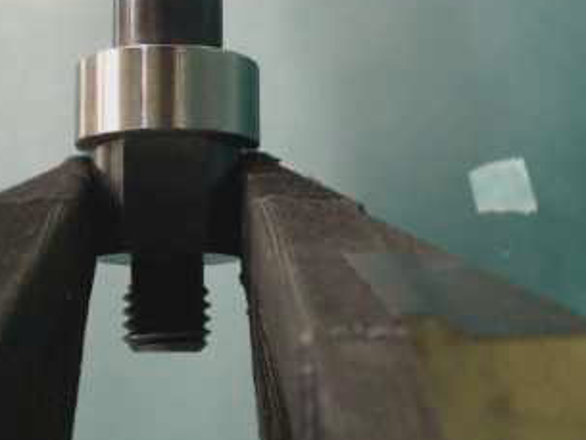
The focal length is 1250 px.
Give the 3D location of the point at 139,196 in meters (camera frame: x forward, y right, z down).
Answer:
(0.156, -0.019, -0.003)

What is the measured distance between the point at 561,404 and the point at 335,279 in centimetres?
2.8

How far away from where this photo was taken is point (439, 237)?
255 millimetres

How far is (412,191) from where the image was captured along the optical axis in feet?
0.856

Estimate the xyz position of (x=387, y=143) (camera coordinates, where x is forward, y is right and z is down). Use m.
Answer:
(0.267, 0.020, -0.016)

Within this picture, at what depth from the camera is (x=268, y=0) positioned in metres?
0.289

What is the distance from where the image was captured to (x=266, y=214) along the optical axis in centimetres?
13.2

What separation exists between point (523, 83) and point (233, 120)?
122 millimetres

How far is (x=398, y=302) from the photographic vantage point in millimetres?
96

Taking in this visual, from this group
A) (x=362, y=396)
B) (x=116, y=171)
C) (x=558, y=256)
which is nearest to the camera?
(x=362, y=396)

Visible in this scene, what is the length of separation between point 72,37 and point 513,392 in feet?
0.766

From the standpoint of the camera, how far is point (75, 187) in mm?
141

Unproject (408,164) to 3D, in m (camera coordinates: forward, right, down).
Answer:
(0.264, 0.024, -0.012)

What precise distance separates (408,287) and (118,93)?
6.8 centimetres

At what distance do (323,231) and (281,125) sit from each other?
0.154 m

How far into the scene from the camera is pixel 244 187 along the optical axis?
153 mm

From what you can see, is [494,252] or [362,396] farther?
[494,252]

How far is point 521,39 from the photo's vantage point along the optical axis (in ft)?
0.886

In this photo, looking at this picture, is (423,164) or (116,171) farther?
(423,164)

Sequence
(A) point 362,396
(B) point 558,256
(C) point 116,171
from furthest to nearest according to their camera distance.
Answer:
(B) point 558,256
(C) point 116,171
(A) point 362,396

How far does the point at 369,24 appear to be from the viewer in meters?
0.280

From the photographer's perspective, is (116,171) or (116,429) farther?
(116,429)

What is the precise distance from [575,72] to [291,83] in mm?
61
